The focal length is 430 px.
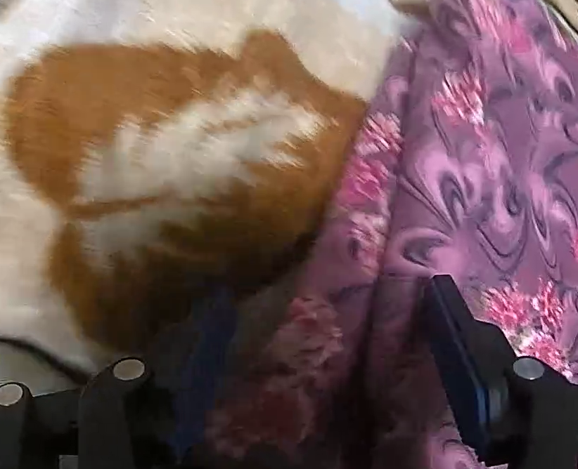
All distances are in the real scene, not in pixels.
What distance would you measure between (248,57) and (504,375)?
139mm

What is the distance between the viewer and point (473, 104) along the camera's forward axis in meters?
0.155

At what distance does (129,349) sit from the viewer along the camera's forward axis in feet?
0.416

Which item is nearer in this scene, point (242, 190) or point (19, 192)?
point (19, 192)

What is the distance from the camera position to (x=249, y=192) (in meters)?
0.147

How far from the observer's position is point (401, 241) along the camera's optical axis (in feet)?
0.439

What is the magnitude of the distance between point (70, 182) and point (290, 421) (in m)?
0.099

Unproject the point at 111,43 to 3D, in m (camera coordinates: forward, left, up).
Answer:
(0.138, 0.067, 0.067)

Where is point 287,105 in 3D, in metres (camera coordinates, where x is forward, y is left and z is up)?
(0.159, 0.001, 0.049)

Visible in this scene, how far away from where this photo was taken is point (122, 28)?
5.57 inches

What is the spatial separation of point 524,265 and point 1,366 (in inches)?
7.75

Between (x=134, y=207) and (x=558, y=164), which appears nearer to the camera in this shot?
(x=134, y=207)

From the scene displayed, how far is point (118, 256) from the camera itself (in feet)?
0.426

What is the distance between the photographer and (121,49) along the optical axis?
13.9 cm

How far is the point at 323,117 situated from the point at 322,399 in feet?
0.338

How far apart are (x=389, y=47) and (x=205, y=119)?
0.104 meters

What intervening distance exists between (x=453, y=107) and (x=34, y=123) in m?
0.151

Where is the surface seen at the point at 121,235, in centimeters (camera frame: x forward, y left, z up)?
(13.1, 5.3, -0.1)

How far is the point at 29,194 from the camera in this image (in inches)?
4.71

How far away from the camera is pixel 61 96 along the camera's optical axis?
0.418ft

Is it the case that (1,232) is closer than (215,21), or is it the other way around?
(1,232)
